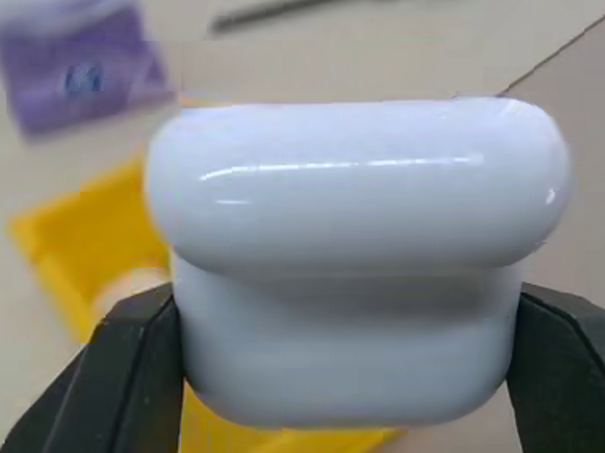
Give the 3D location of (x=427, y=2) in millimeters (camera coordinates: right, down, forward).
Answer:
(103, -186, 531)

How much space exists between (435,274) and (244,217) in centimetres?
2.8

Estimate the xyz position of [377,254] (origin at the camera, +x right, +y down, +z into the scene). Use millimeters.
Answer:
(9, 3, 72)

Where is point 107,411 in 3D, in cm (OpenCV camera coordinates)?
(-2.1, 2.0, 6.4)

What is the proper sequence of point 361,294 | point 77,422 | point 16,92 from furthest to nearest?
1. point 16,92
2. point 361,294
3. point 77,422

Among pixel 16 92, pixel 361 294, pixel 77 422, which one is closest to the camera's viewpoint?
pixel 77 422

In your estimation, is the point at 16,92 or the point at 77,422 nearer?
the point at 77,422

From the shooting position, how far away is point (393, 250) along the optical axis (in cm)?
7.2

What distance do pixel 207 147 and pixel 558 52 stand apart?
0.45 metres

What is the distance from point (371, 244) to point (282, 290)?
17mm

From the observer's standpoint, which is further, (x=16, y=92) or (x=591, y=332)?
(x=16, y=92)

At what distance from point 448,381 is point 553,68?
1.349 feet

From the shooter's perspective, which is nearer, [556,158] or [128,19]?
[556,158]

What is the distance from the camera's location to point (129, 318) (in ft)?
0.26

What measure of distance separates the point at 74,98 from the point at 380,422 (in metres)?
0.42

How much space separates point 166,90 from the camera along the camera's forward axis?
467 mm

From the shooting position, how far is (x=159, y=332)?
0.08 meters

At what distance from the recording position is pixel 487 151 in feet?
0.23

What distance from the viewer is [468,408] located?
0.09m

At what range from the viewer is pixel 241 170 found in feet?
0.23

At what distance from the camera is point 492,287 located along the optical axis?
0.08 m

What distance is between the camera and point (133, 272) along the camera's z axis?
0.32 metres
